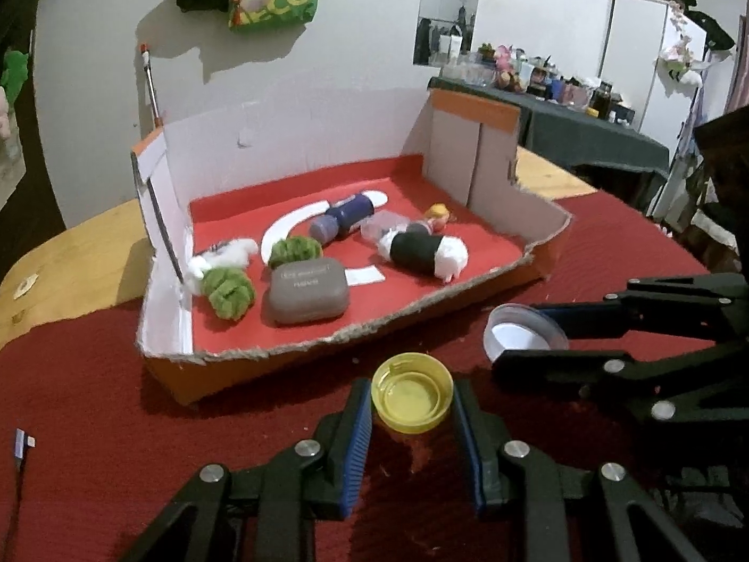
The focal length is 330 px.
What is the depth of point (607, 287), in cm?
24.0
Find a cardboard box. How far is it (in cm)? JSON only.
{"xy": [331, 346], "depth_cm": 14.7}
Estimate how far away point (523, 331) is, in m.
0.149
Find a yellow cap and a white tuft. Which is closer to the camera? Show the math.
Yellow cap: at (412, 400), depth ≈ 11.9 cm
White tuft: at (235, 254), depth ≈ 19.1 cm
Compare the depths: 11.9 < 19.1
Answer: yellow cap
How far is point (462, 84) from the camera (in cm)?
101.1
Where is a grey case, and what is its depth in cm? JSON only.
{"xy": [308, 291], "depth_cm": 17.9}
